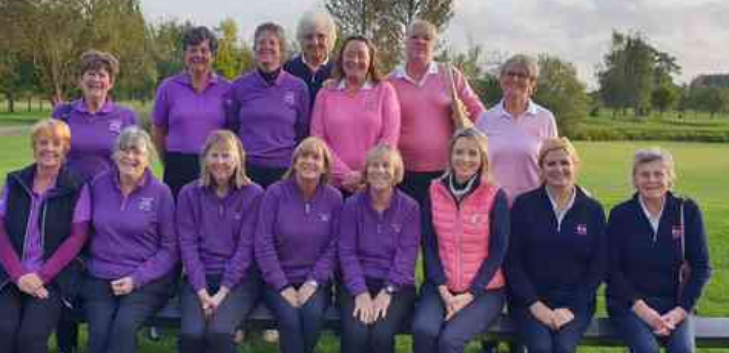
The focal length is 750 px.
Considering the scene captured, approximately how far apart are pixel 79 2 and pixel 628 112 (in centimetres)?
4968

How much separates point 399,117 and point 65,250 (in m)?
2.18

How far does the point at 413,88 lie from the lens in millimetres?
4910

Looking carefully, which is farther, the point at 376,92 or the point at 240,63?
the point at 240,63

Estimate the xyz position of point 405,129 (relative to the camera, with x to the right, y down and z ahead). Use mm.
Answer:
(264, -302, 4919)

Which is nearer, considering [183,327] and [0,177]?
[183,327]

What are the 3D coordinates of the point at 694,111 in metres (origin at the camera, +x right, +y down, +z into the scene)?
(30.43, -6.01, 72.64)

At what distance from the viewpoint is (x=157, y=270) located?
4.09 meters

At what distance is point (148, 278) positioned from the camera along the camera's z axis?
13.3 ft

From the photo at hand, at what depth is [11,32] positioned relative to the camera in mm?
40108

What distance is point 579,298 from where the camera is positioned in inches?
162

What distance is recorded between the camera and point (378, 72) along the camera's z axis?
4.72 metres

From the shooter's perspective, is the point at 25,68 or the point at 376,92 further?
the point at 25,68

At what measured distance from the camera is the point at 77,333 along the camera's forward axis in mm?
4759

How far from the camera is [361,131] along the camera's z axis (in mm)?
4651

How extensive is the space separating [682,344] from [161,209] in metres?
2.84

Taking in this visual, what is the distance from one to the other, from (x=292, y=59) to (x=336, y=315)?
1.86 m

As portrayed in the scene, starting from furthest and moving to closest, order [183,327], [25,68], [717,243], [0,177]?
[25,68] → [0,177] → [717,243] → [183,327]

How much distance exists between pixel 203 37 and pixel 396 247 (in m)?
1.85

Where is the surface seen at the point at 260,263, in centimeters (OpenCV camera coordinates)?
(-59, 49, 417)

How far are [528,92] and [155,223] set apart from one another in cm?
239

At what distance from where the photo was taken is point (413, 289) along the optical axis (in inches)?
167

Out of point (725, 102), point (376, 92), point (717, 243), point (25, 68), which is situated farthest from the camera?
point (725, 102)
